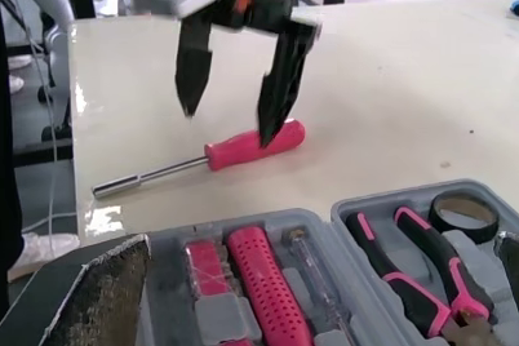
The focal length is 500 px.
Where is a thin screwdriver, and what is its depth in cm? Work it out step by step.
Pixel: (242, 149)
Edge pixels: (92, 188), (304, 132)
Apparent span = sqrt((304 - 92)^2 + (188 - 132)^2) = 219 px
Actual span ≈ 16.8 cm
Depth = focal length * actual span / apparent span = 500 * 16.8 / 219 = 38.4 cm
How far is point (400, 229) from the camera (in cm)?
31.8
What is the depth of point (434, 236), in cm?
30.2
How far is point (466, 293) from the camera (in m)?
0.264
